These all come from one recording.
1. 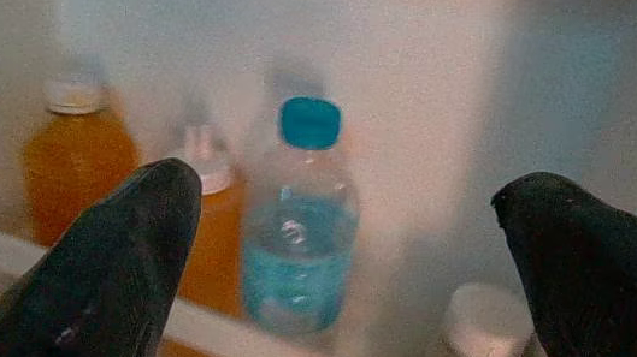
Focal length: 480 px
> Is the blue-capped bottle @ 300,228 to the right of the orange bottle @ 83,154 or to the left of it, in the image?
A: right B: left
A: right
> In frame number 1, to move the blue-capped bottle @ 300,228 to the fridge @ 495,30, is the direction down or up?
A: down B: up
B: up
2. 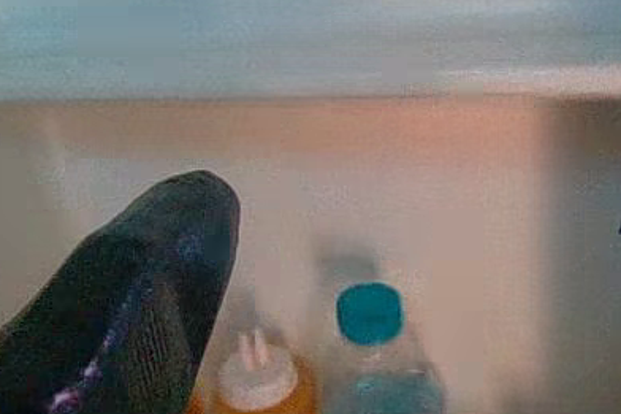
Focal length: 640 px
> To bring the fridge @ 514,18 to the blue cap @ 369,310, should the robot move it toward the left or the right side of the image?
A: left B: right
A: left
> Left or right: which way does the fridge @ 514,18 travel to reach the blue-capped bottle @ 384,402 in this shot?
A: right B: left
B: left
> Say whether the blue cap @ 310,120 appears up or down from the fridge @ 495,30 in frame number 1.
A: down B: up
A: down
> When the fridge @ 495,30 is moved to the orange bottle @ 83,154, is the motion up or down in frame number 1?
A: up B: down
B: down
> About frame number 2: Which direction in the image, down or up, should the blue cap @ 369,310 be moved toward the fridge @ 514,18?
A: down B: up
B: up
